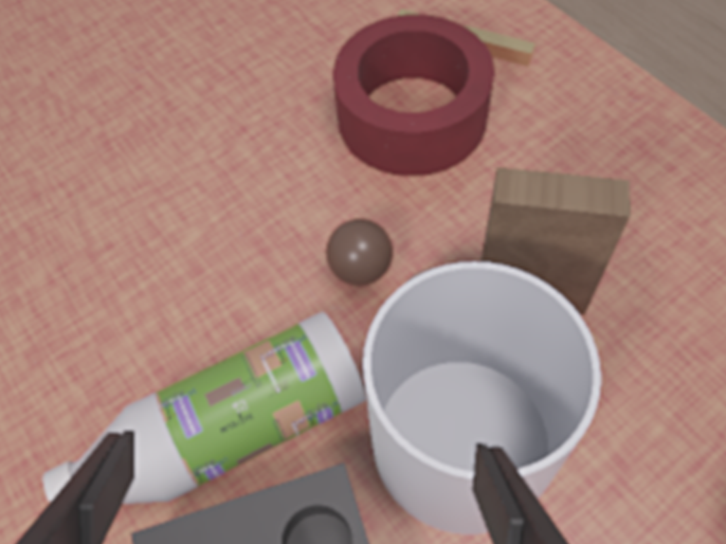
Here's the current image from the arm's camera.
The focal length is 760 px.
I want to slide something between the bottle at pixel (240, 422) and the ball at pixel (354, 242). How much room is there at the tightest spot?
3.2 centimetres
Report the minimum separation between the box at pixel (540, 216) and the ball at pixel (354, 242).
5.3 centimetres
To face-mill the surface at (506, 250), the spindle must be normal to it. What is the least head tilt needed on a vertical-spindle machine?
90°
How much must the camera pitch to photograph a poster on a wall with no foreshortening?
60°
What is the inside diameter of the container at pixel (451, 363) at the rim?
9.6 centimetres
